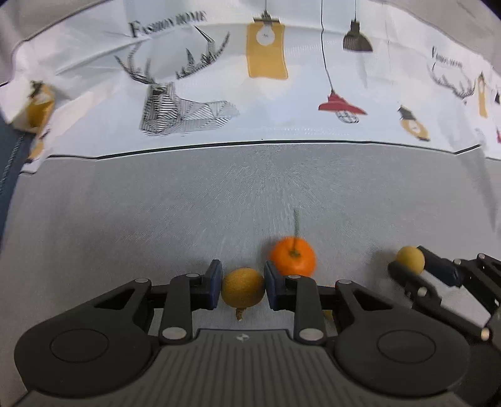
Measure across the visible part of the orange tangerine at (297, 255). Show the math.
True span ~ 3.7 cm
Endpoints: (269, 255), (315, 256)
Apparent span = sqrt((315 - 269)**2 + (256 - 255)**2) = 46 px
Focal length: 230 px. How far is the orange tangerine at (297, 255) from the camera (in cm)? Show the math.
Distance = focal length * true span / apparent span = 230 * 3.7 / 46 = 18.5 cm
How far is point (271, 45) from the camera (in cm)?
29.9
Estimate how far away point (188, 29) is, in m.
0.260
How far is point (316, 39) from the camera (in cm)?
29.9
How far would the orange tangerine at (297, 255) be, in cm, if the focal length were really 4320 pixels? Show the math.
Distance = focal length * true span / apparent span = 4320 * 3.7 / 46 = 347.5 cm
